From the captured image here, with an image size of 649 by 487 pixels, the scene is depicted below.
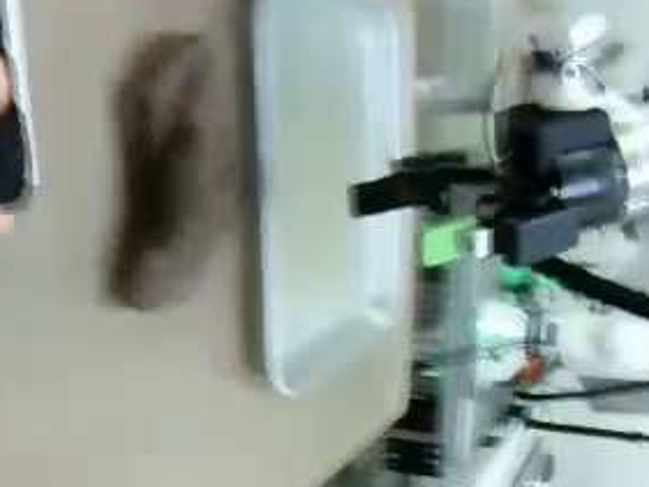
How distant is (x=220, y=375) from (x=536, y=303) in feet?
5.709

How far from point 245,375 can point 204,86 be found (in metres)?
0.244

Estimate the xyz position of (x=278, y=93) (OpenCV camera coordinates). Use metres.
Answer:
(-0.036, -0.128, 0.704)

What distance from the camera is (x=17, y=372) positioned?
440 millimetres

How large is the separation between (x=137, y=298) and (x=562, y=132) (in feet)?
0.957

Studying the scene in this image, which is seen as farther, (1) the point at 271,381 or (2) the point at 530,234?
(1) the point at 271,381

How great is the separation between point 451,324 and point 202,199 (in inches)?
63.32

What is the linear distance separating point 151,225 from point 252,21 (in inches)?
7.93

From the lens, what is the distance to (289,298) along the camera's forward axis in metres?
0.745

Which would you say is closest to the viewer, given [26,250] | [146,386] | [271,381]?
[26,250]

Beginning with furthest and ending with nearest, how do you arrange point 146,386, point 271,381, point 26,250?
point 271,381
point 146,386
point 26,250

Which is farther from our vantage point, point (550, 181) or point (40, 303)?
point (550, 181)

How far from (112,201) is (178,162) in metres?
0.065

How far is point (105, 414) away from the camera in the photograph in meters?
0.516

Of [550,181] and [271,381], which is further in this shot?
[271,381]

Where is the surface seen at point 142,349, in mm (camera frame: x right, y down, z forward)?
(-122, 71, 549)

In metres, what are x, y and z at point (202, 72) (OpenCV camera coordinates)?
(-0.085, -0.125, 0.592)

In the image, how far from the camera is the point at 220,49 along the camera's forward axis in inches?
24.43

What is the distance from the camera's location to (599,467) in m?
3.713

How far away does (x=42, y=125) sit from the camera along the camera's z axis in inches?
17.84

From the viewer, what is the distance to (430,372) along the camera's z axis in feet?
7.267

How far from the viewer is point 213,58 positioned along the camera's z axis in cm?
61.0

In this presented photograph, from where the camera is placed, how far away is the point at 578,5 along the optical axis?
12.357 feet
